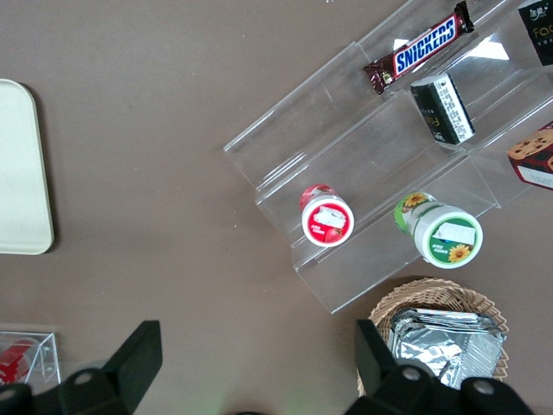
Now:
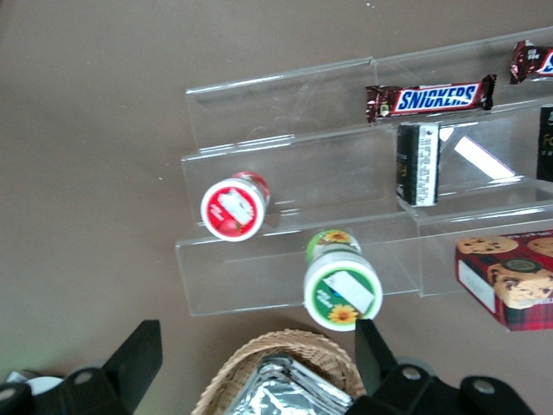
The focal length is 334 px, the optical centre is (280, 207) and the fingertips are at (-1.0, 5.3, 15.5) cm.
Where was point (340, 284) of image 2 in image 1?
[446, 233]
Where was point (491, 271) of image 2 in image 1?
[551, 164]
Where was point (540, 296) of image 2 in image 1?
out of view
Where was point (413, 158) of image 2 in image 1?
[440, 109]
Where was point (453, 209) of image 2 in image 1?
[489, 128]
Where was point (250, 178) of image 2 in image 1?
[319, 190]
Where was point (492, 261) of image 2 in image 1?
[547, 155]
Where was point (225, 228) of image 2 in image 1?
[329, 238]
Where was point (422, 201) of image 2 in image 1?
[463, 136]
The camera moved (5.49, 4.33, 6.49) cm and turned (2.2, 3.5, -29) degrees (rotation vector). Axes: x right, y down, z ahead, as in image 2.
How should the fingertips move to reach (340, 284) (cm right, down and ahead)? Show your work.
In image 1: (446, 233)
Lens distortion: small
Without the rotation = (446, 233) rotated by (-2.2, -3.5, 29) degrees = (388, 316)
Disparity in x = 388 - 340 = 48 px
Pixels from centre = 388 - 280 = 108 px
Depth = (focal length · move right - pixels from centre · move ahead) / disparity = (334 · 5.49 - 108 · 6.49) / 48 = (1833.66 - 700.92) / 48 = 1132.74 / 48 = 23.6 cm
Right of the camera = (x - centre x) · depth / focal length = (340 - 280) · 23.6 / 334 = 4.2 cm
Down from the camera = (y - centre y) · depth / focal length = (284 - 207) · 23.6 / 334 = 5.4 cm
Offset = (right, down, depth) - fingertips = (4.2, 5.4, 23.6) - (-1.0, 5.3, 15.5) = (5.2, 0.1, 8.1) cm
Between the fingers? no
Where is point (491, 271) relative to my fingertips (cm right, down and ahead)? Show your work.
In image 1: (551, 164)
Lens distortion: small
Without the rotation = (551, 164) rotated by (-2.2, -3.5, 29) degrees = (505, 304)
Disparity in y = 304 - 271 = 33 px
Pixels from centre = 304 - 207 = 97 px
Depth = (focal length · move down - pixels from centre · move ahead) / disparity = (334 · 4.33 - 97 · 6.49) / 33 = (1446.22 - 629.53) / 33 = 816.69 / 33 = 24.7 cm
Right of the camera = (x - centre x) · depth / focal length = (491 - 280) · 24.7 / 334 = 15.6 cm
Down from the camera = (y - centre y) · depth / focal length = (271 - 207) · 24.7 / 334 = 4.7 cm
Offset = (right, down, depth) - fingertips = (15.6, 4.7, 24.7) - (-1.0, 5.3, 15.5) = (16.6, -0.6, 9.2) cm
Between the fingers? no
